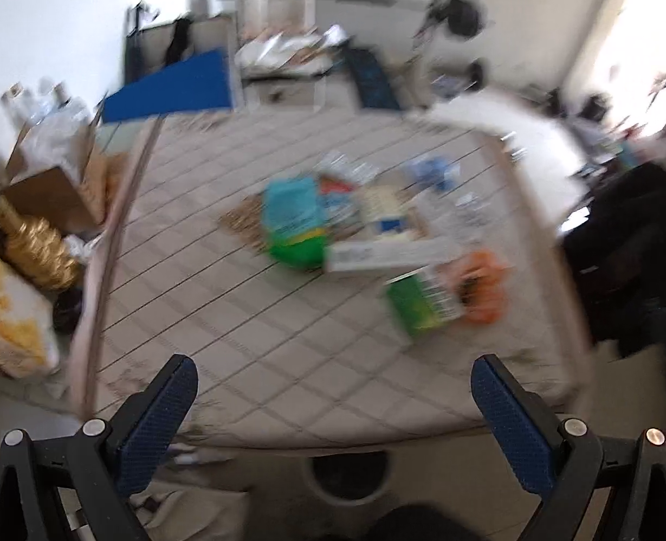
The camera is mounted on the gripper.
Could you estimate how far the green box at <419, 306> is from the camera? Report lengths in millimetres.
430 mm
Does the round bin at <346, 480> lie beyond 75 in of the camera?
nope
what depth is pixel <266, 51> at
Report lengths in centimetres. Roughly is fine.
133 cm
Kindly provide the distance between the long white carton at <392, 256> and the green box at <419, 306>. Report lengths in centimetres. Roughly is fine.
11 cm
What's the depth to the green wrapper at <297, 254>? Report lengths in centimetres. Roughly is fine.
50 cm
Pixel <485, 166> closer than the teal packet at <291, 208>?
nope
